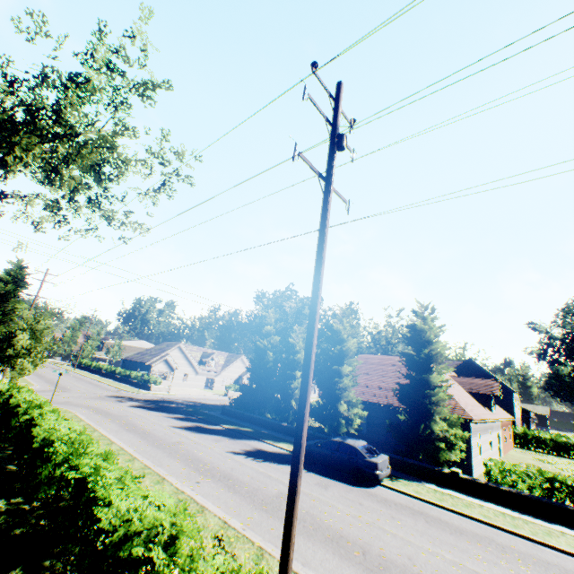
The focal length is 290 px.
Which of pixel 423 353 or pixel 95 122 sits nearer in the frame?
pixel 95 122

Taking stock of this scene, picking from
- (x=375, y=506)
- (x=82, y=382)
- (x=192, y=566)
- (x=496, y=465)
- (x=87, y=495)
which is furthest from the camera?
(x=82, y=382)

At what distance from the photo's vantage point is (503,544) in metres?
9.79

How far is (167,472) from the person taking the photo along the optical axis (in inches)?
468

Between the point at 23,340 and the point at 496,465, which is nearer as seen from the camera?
the point at 496,465

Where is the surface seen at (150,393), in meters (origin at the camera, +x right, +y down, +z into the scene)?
(-17.17, 13.34, 36.03)

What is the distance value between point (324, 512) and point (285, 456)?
22.4ft

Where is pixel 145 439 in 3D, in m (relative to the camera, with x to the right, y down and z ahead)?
(-7.95, 8.56, 16.16)

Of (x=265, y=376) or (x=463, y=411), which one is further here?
(x=265, y=376)

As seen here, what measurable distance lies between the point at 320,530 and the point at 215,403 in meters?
30.2

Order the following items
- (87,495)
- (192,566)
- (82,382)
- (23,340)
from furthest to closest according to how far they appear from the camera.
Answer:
(82,382) → (23,340) → (87,495) → (192,566)

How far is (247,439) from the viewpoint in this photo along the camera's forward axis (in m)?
19.5

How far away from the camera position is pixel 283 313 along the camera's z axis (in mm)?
34531

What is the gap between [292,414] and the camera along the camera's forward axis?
2455cm

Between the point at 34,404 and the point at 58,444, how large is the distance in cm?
550

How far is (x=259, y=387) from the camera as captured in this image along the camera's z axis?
2777 cm

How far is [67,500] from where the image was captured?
7332mm

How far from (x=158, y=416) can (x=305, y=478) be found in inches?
575

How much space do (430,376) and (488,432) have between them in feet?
36.3

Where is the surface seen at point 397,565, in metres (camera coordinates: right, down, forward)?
(2.98, 7.50, 7.73)

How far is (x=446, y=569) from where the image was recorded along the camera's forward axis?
7887mm

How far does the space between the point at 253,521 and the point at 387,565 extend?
3.94 meters

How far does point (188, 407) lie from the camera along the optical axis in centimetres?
2958
